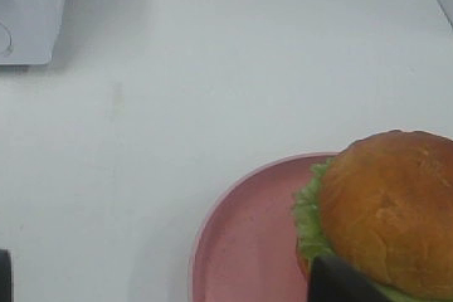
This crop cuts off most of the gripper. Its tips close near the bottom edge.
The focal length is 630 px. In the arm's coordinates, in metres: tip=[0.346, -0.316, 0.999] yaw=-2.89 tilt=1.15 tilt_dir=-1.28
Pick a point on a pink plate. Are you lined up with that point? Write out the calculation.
Pink plate: pixel (247, 295)
Going straight down, the gripper lands: below the image
Offset right in the image ≈ 0.037 m
Offset up in the image ≈ 0.125 m
Image right, in the arm's axes = (cos(yaw), sin(yaw)) = (cos(-2.89), sin(-2.89)) = (-0.969, -0.249)
Image up, in the arm's axes = (-sin(yaw), cos(yaw)) = (0.249, -0.969)
Move = offset right × image right + offset up × image up = 0.037 × (-0.969, -0.249) + 0.125 × (0.249, -0.969) = (-0.005, -0.130) m
Goal = tip + move = (0.346, -0.316) + (-0.005, -0.130) = (0.341, -0.446) m
Distance to move = √((-0.005)² + (-0.130)²) = 0.130 m
Lined up (within 0.02 m)? 0.130 ≥ 0.02, so no
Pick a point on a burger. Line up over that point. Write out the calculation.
Burger: pixel (417, 213)
Going straight down, the gripper lands: below the image
Offset right in the image ≈ 0.114 m
Offset up in the image ≈ 0.121 m
Image right, in the arm's axes = (cos(yaw), sin(yaw)) = (cos(-2.89), sin(-2.89)) = (-0.969, -0.249)
Image up, in the arm's axes = (-sin(yaw), cos(yaw)) = (0.249, -0.969)
Move = offset right × image right + offset up × image up = 0.114 × (-0.969, -0.249) + 0.121 × (0.249, -0.969) = (-0.080, -0.146) m
Goal = tip + move = (0.346, -0.316) + (-0.080, -0.146) = (0.266, -0.462) m
Distance to move = √((-0.080)² + (-0.146)²) = 0.166 m
Lined up before moving (within 0.02 m)? 0.166 ≥ 0.02, so no
